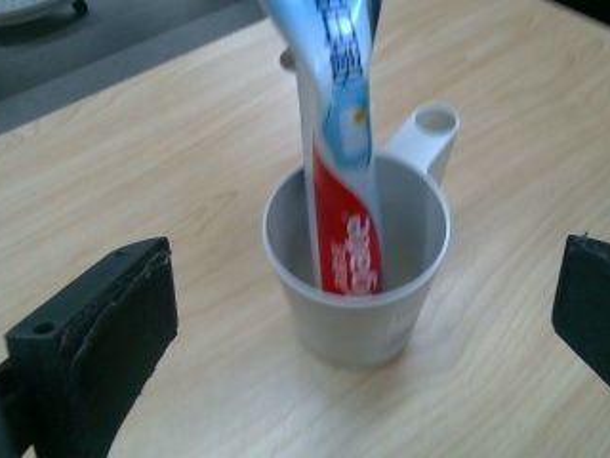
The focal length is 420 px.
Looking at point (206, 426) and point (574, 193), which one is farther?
point (574, 193)

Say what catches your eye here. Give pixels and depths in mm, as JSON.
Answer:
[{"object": "white plastic cup", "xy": [353, 331], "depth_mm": 171}]

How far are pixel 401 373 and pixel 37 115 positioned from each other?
1.520m

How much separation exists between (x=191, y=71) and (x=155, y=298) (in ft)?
1.184

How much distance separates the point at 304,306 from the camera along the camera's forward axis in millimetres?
167

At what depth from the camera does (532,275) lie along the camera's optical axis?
24.9 centimetres

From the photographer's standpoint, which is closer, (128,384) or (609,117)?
(128,384)

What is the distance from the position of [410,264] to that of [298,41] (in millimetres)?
125

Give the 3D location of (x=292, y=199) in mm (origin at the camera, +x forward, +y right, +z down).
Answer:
(185, -5, -13)

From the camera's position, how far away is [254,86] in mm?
377

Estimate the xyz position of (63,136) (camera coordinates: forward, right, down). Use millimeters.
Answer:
(360, -206, -79)

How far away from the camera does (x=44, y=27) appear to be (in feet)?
5.453

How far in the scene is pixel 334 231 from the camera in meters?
0.158

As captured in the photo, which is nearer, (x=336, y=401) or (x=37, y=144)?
(x=336, y=401)

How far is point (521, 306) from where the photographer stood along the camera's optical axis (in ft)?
0.785

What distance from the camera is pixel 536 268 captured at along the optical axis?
0.252 metres

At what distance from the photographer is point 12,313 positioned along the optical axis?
0.877 feet

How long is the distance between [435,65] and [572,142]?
135 millimetres
